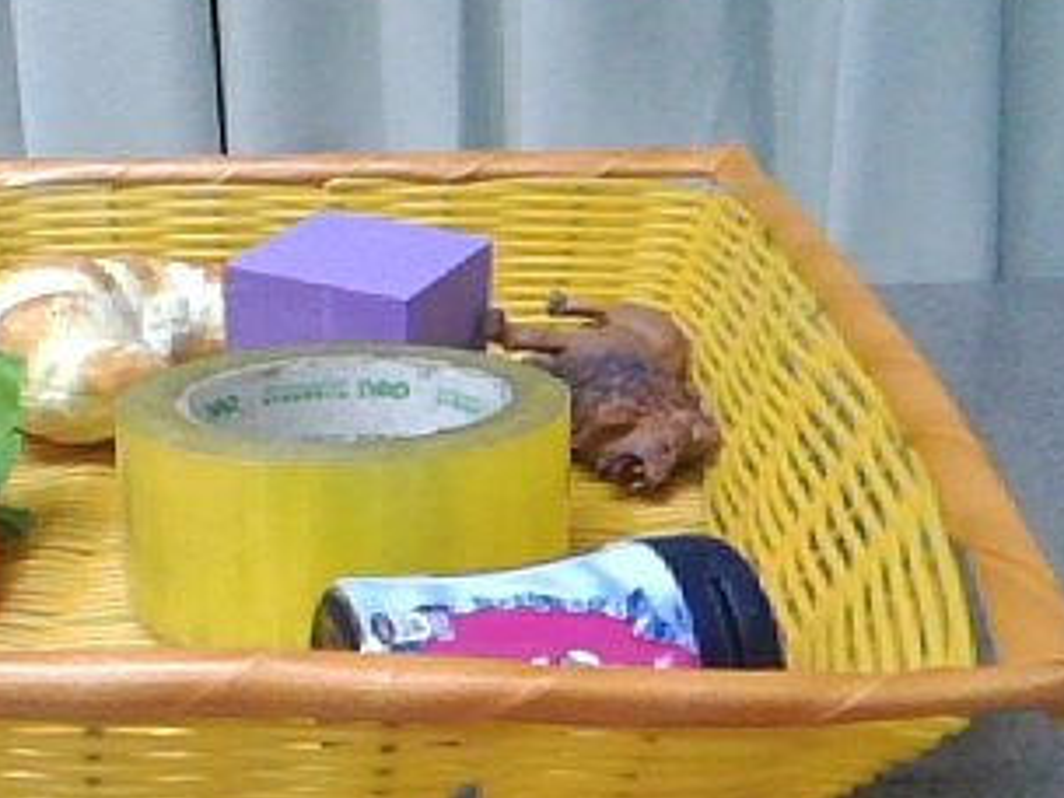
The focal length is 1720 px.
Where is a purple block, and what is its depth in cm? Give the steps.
Pixel: (358, 274)
Endpoints: (225, 280), (491, 280)
Size in the image = 491 - 225 = 266 px
Actual size ≈ 7.9 cm
Depth = focal length · actual size / size in the image = 1720 · 7.9 / 266 = 51.1 cm
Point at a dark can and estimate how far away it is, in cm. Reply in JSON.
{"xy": [547, 610], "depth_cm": 30.6}
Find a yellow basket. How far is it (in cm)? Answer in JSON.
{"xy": [169, 757], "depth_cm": 26.6}
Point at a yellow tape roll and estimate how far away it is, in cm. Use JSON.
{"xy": [344, 488], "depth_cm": 37.0}
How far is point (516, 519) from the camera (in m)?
0.390
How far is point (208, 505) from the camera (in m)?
0.379
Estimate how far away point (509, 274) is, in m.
0.607
